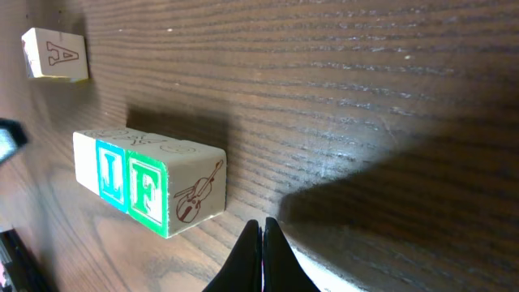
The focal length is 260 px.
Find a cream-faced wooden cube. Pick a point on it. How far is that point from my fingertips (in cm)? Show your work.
Where the fingertips would meet: at (256, 241), depth ≈ 9.5 cm
Cream-faced wooden cube: at (54, 51), depth ≈ 17.3 cm
Ahead = object depth − fingertip depth = 17.3 − 9.5 = 7.8 cm
Right of the fingertips ≈ -13.4 cm
Down from the fingertips ≈ -9.7 cm
Total distance = √(ahead² + right² + down²) = √(7.8² + (-13.4)² + (-9.7)²) = 18.3 cm
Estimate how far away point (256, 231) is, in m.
0.082
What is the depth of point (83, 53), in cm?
18.7
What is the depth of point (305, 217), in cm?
9.4
